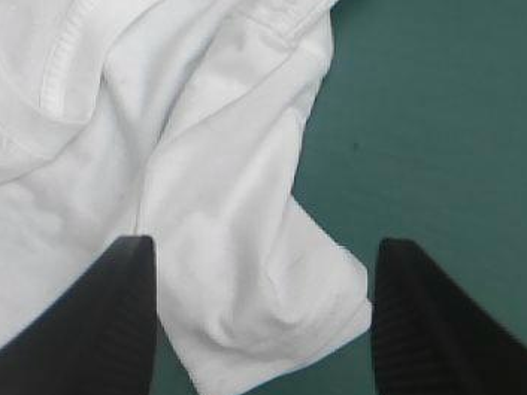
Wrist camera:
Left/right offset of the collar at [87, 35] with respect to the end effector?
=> 8.3 centimetres to the left
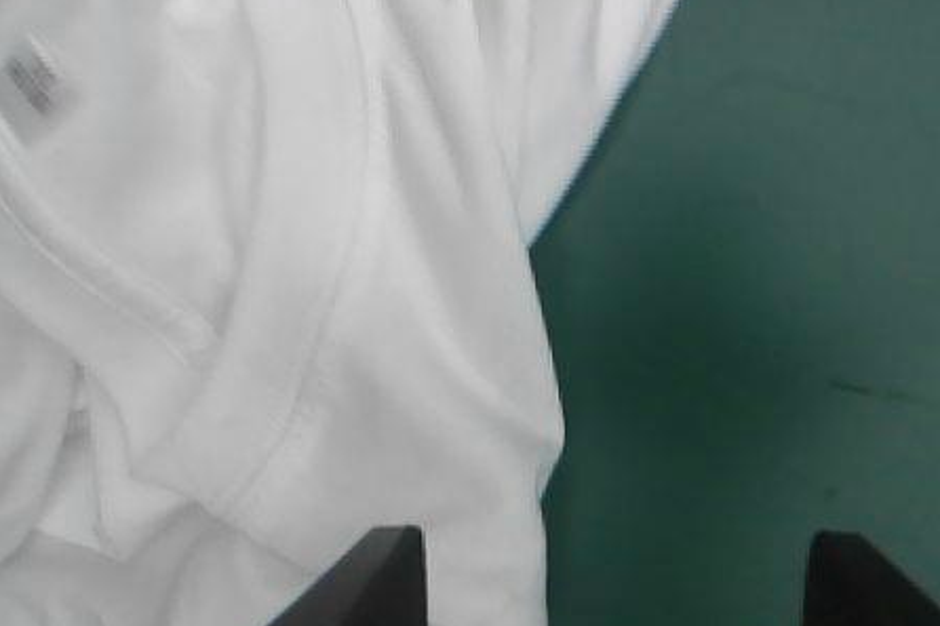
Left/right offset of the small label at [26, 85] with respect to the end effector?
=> 10.6 centimetres to the left
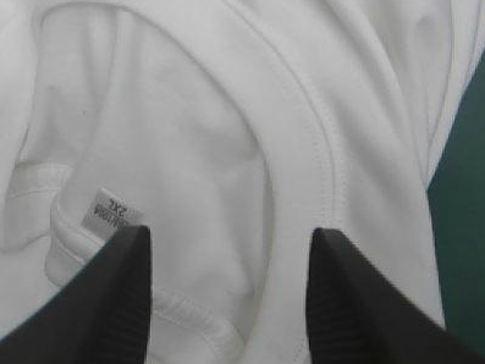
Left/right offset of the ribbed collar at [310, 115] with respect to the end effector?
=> 2.4 centimetres to the right
